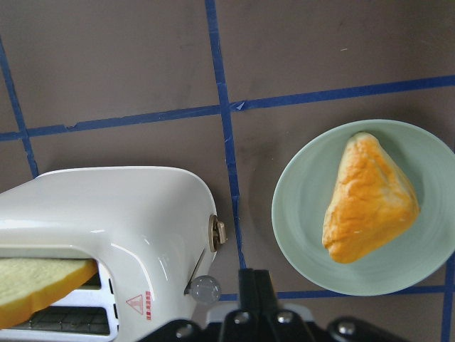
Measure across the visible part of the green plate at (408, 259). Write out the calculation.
Real size ≈ 19.6 cm
Edge pixels: (363, 121), (363, 295)
Size in the image = 295 - 121 = 174 px
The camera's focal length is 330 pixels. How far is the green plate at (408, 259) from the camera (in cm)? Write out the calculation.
Depth = focal length · real size / size in the image = 330 · 19.6 / 174 = 37.2 cm
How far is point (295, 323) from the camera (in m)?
0.109
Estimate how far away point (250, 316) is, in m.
0.113
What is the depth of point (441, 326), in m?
0.398
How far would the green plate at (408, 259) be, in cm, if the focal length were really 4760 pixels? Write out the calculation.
Depth = focal length · real size / size in the image = 4760 · 19.6 / 174 = 536.2 cm
